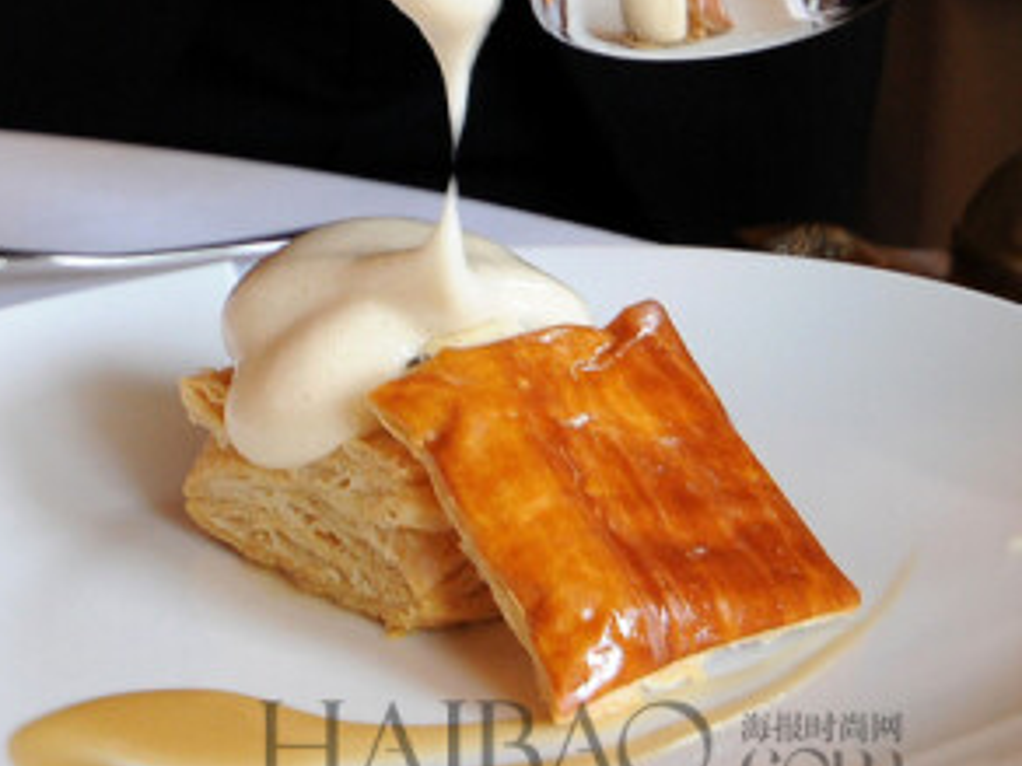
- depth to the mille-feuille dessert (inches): 28.6
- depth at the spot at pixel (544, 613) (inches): 27.6
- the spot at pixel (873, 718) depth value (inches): 27.3
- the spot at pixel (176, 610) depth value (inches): 29.5
